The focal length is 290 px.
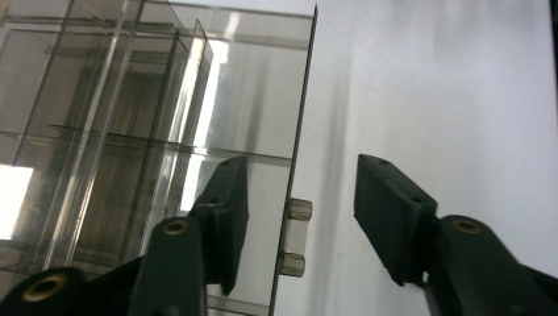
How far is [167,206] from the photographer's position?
19.8 centimetres

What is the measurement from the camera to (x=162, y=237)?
0.066 metres

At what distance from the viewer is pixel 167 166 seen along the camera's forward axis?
191mm

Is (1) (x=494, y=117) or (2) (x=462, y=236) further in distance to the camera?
(1) (x=494, y=117)

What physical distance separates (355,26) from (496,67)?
0.373 feet

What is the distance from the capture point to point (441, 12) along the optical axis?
0.236 m

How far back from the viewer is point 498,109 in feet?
0.692

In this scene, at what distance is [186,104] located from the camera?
205mm

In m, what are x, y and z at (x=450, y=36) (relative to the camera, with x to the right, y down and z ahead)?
(0.140, -0.099, 0.230)

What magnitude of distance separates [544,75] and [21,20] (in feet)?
1.227

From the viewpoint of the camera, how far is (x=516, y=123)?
20.7cm

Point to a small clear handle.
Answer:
(294, 237)

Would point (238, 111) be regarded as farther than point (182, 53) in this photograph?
Yes

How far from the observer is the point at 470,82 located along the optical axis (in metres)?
0.219

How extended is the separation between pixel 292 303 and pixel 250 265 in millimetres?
39

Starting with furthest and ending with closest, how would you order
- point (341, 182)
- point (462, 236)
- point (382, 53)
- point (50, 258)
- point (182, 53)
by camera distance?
point (382, 53)
point (341, 182)
point (182, 53)
point (50, 258)
point (462, 236)

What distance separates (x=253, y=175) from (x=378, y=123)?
10.5 cm

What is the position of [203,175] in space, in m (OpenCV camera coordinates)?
(-0.060, 0.014, 0.229)
